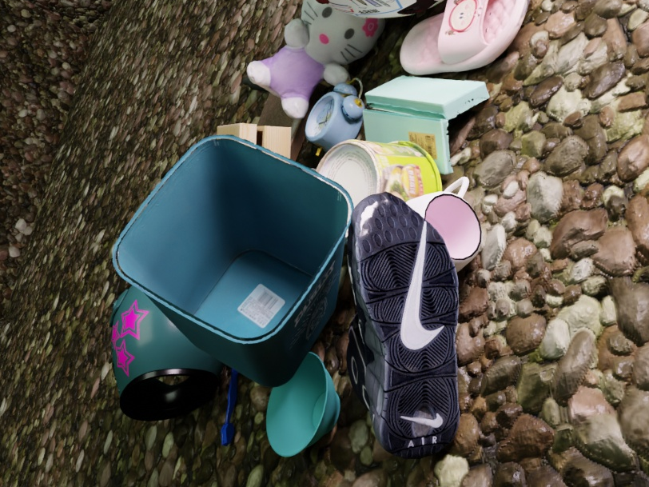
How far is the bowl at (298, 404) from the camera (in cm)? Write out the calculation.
Opposite edges: (332, 380), (269, 443)
Physical span across the view ≈ 10.6 cm
Span in the image = sqrt((332 - 269)^2 + (443 - 380)^2) = 89 px
Focal length ≈ 730 px
Distance from the camera = focal length * physical span / span in the image = 730 * 10.6 / 89 = 86.9 cm
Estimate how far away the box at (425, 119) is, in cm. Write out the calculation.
Opposite edges: (365, 97), (488, 97)
Physical span across the view ≈ 15.6 cm
Span in the image = 488 - 365 = 123 px
Distance from the camera = focal length * physical span / span in the image = 730 * 15.6 / 123 = 92.6 cm
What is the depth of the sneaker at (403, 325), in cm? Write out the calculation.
Opposite edges: (398, 197), (398, 457)
Physical span across the view ≈ 26.3 cm
Span in the image = 457 - 197 = 260 px
Distance from the camera = focal length * physical span / span in the image = 730 * 26.3 / 260 = 73.8 cm
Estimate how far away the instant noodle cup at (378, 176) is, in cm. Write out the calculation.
Opposite edges: (319, 174), (435, 163)
Physical span across the view ≈ 13.6 cm
Span in the image = sqrt((435 - 319)^2 + (174 - 163)^2) = 117 px
Distance from the camera = focal length * physical span / span in the image = 730 * 13.6 / 117 = 84.9 cm
